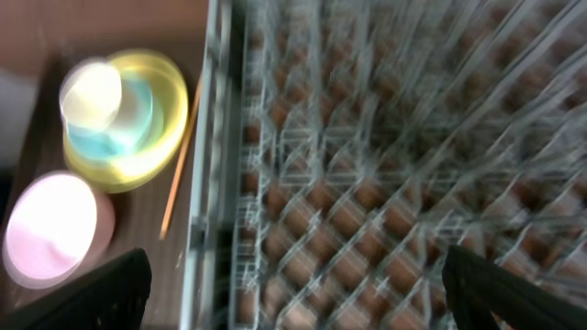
You're trying to reach the bowl at (60, 228). Move left or right?
Answer:
left
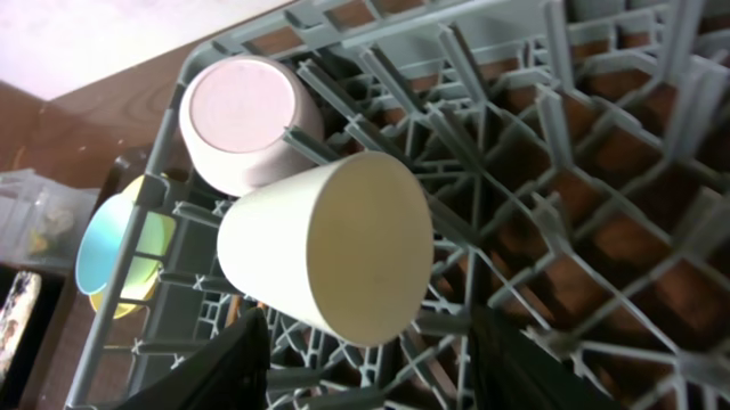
You're trying to reach the cup at (325, 235). Move left or right?
Answer:
left
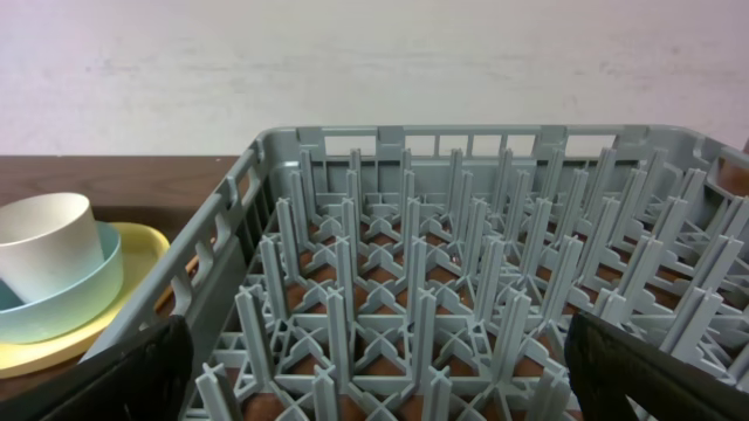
You're trying to reach the bowl at (38, 321). Move left or right?
Answer:
left
